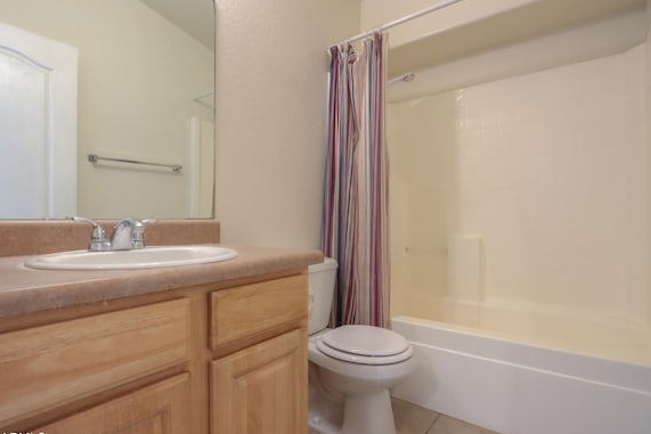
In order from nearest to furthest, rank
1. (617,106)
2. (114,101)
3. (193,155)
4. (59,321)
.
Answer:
(59,321) → (114,101) → (193,155) → (617,106)

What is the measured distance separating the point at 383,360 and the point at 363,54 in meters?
1.47

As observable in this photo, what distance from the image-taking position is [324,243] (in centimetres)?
185

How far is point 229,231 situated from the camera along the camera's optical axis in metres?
1.45

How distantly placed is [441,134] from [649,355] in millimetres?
1704

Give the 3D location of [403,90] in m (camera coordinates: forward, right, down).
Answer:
(2.54, 0.58, -0.94)

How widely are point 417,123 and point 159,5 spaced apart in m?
1.89

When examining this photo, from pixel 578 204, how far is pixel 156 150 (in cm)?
229

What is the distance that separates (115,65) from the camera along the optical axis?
1136 millimetres

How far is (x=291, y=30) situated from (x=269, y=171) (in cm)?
74

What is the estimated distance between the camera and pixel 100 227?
991 millimetres

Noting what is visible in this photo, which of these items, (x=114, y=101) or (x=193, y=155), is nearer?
(x=114, y=101)

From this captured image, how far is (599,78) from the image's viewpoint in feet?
6.46

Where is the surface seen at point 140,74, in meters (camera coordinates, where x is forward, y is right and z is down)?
(1.20, -0.64, -0.50)

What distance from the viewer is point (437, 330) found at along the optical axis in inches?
64.5

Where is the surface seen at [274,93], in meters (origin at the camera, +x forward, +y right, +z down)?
(1.64, -0.24, -0.59)

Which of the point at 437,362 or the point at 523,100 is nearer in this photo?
the point at 437,362

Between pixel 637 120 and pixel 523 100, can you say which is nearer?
pixel 637 120

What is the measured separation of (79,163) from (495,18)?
6.64 feet

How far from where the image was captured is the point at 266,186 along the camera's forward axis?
161 centimetres

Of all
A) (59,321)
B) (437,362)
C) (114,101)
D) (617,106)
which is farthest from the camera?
(617,106)

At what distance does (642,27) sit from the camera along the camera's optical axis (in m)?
1.76

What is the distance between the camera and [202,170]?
1360mm
